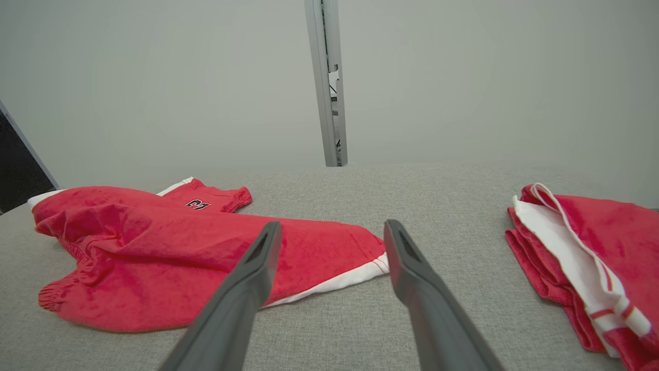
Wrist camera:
Where along the depth axis is pixel x=274, y=331, counting from the camera?
188 mm
Where along the depth axis is pixel x=98, y=230, counting from the camera?
264 mm
Where along the depth axis is pixel x=302, y=246, counting from the camera?
228 mm
